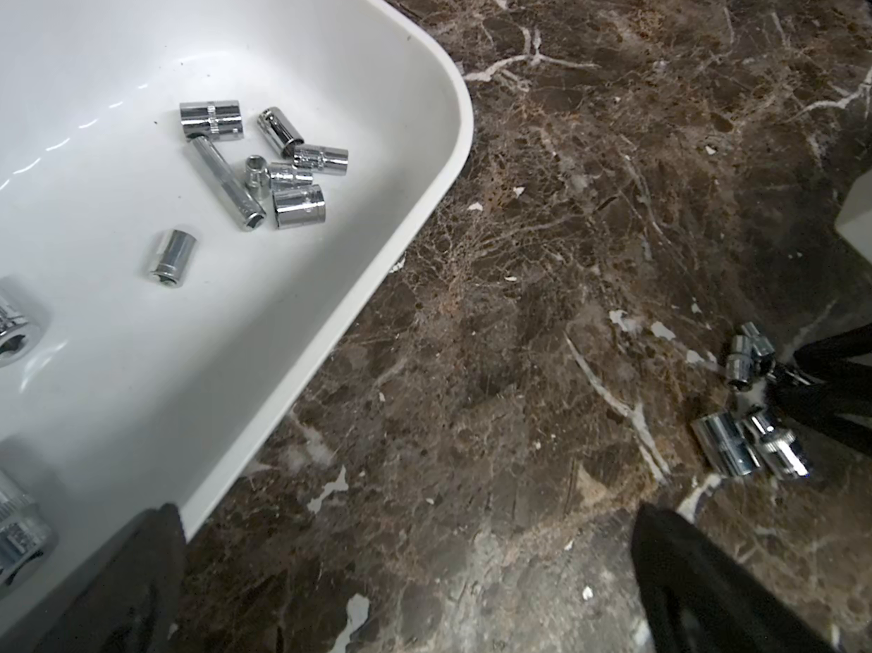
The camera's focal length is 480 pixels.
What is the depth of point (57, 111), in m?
0.198
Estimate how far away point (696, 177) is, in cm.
29.5
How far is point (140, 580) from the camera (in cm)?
7.9
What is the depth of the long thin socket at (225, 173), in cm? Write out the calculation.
True span ≈ 4.7 cm
Edges: (202, 137), (258, 225)
Apparent span = √((258 − 202)² + (225 − 137)²) = 104 px
Distance from the camera = focal length × true span ÷ apparent span = 480 × 4.7 ÷ 104 = 21.7 cm
